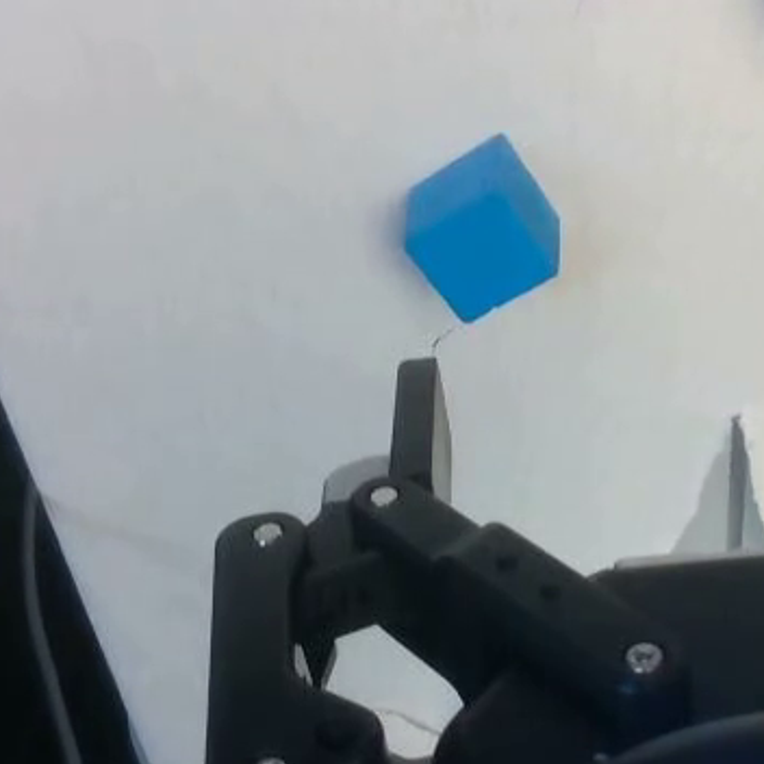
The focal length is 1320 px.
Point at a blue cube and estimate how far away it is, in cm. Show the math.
Location: (482, 226)
Opposite edges: (440, 168), (521, 296)
Size in the image = √((521 − 440)² + (296 − 168)²) = 151 px
True size ≈ 6.9 cm
Distance from the camera = focal length × true size / size in the image = 1320 × 6.9 / 151 = 60.3 cm
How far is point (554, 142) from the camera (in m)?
0.579
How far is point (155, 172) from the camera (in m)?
0.599
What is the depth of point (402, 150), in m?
0.586
